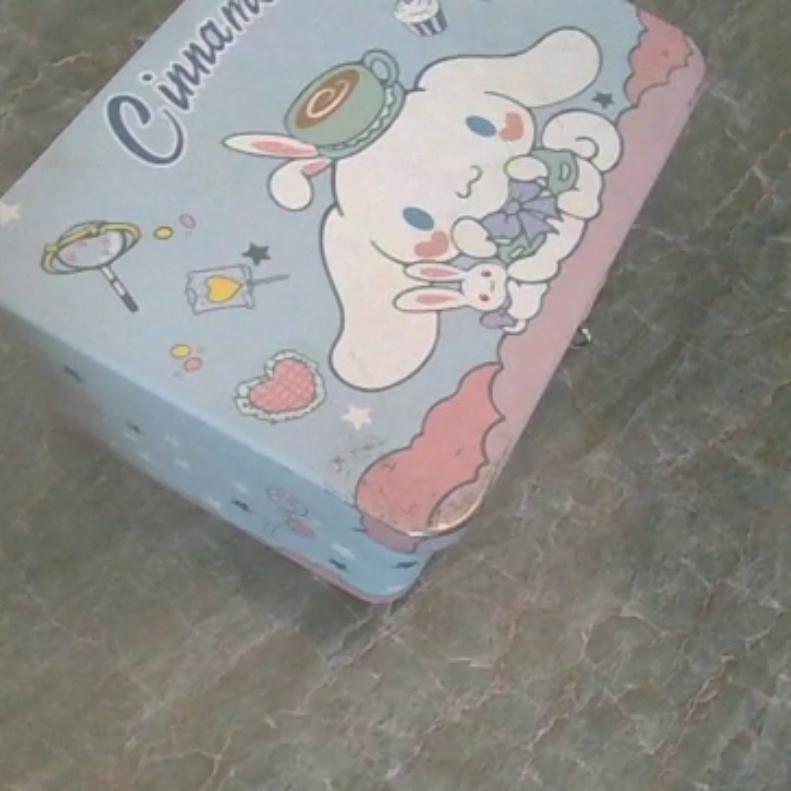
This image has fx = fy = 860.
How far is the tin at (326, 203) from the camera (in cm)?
20.8
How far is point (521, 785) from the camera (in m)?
0.238
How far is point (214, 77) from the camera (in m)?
0.212
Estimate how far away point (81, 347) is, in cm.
18.3
